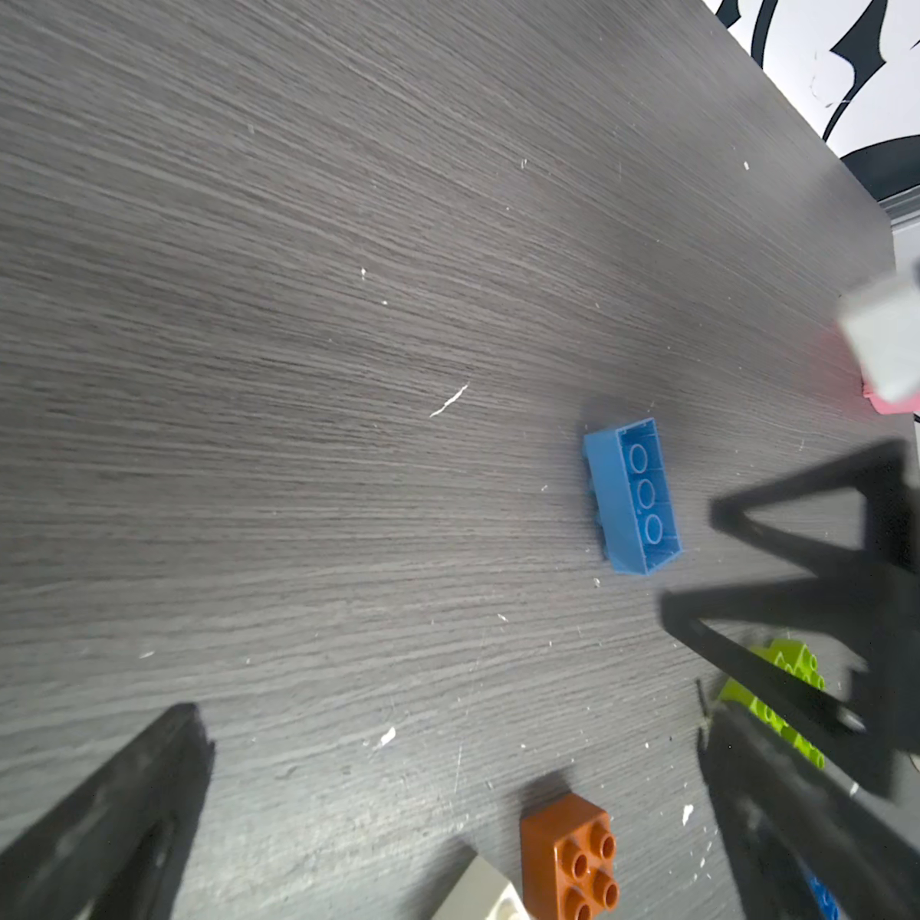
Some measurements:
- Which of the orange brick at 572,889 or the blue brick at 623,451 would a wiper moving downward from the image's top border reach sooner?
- the blue brick
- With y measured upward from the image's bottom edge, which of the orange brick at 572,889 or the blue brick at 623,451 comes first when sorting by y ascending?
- the orange brick
